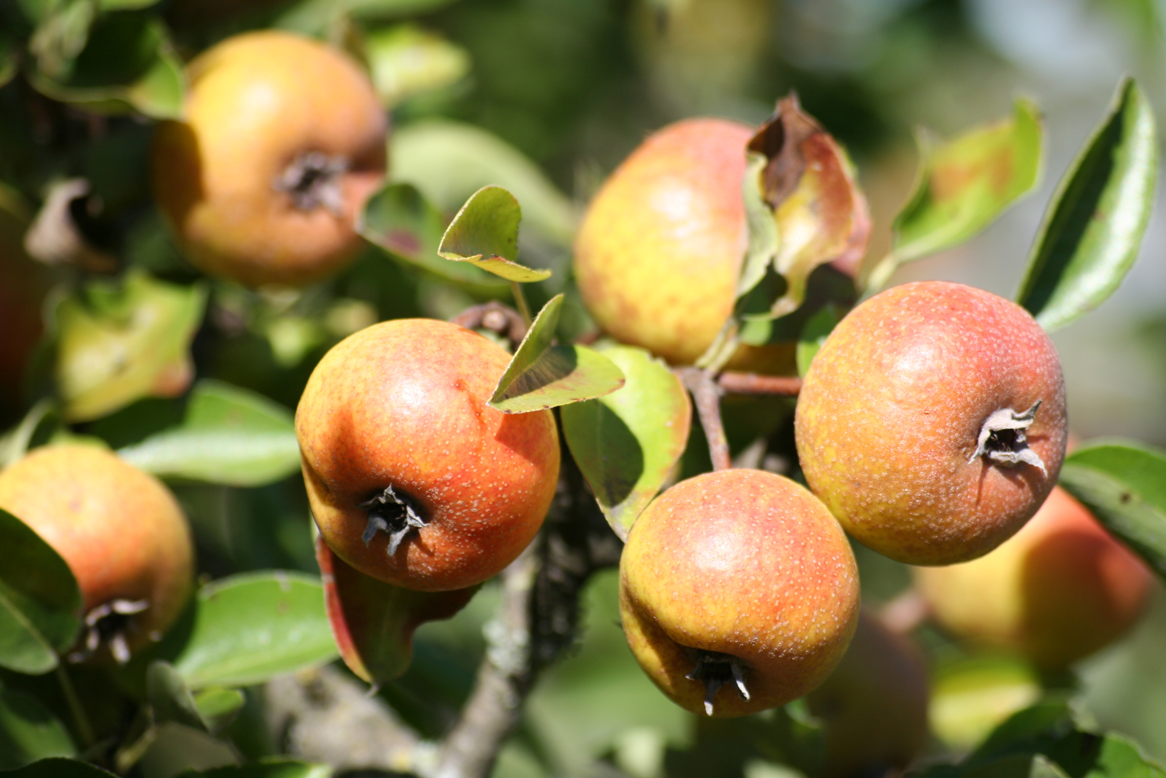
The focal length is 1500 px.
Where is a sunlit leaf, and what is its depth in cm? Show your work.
Pixel: (1096, 215)
Endpoints: (1047, 329), (1140, 91)
Size in pixels = sqrt((1140 - 1047)**2 + (329 - 91)**2) = 256 px
Real size ~ 5.4 cm
Depth = focal length * real size / size in pixels = 1500 * 5.4 / 256 = 31.6 cm
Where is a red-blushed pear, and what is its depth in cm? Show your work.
Pixel: (934, 421)
Endpoints: (892, 556), (973, 288)
Size in pixels = sqrt((973 - 892)**2 + (556 - 288)**2) = 280 px
Real size ~ 4.8 cm
Depth = focal length * real size / size in pixels = 1500 * 4.8 / 280 = 25.7 cm
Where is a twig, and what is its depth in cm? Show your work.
Pixel: (708, 413)
Endpoints: (694, 367), (726, 469)
Size in pixels = sqrt((726 - 694)**2 + (469 - 367)**2) = 107 px
Real size ~ 2.0 cm
Depth = focal length * real size / size in pixels = 1500 * 2.0 / 107 = 28.0 cm
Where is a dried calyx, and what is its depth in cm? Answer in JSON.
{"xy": [1009, 439], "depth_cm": 26.1}
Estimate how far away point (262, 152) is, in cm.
34.0
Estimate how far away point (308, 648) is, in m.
0.32
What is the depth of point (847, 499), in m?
0.26
